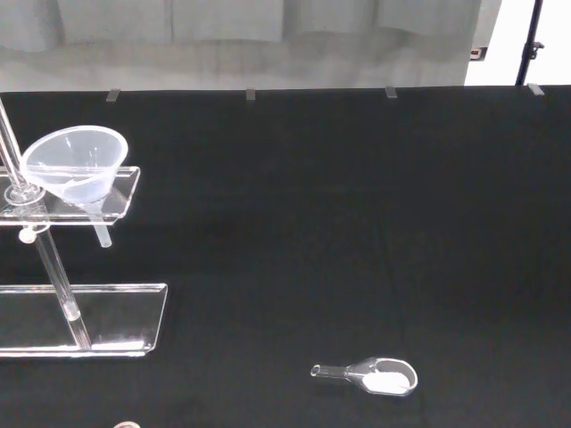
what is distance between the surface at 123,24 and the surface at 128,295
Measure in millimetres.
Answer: Around 680mm.
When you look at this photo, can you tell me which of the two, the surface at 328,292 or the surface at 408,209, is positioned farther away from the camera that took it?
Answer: The surface at 408,209.
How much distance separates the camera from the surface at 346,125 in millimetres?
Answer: Around 945mm.
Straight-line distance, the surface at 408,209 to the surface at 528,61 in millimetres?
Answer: Around 876mm.
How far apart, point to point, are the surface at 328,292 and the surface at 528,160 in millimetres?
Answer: Around 433mm.
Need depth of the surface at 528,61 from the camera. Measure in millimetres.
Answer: Around 1417mm.
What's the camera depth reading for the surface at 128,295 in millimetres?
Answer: Around 642mm.
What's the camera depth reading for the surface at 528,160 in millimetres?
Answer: Around 865mm.
